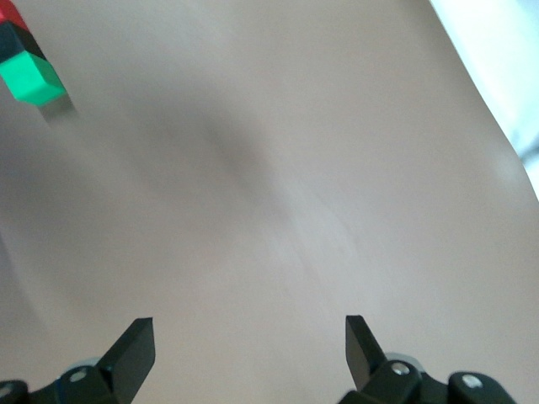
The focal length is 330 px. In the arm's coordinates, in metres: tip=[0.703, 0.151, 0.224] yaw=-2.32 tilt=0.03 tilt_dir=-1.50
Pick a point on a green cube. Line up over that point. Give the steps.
Green cube: at (30, 77)
Spot straight below the gripper: (256, 236)
Gap right in the picture ≈ -0.226 m
Gap up in the picture ≈ 0.174 m
Picture right, in the arm's axes = (cos(yaw), sin(yaw)) = (cos(-2.32), sin(-2.32)) = (-0.681, -0.732)
Picture up, in the arm's axes = (-sin(yaw), cos(yaw)) = (0.732, -0.681)
Move = gap right × picture right + gap up × picture up = -0.226 × (-0.681, -0.732) + 0.174 × (0.732, -0.681) = (0.281, 0.047) m
Target = tip + move = (0.703, 0.151) + (0.281, 0.047) = (0.984, 0.198) m
Length of the move = √(0.281² + 0.047²) = 0.285 m
Lined up to begin with (within 0.02 m)? 0.285 ≥ 0.02, so no
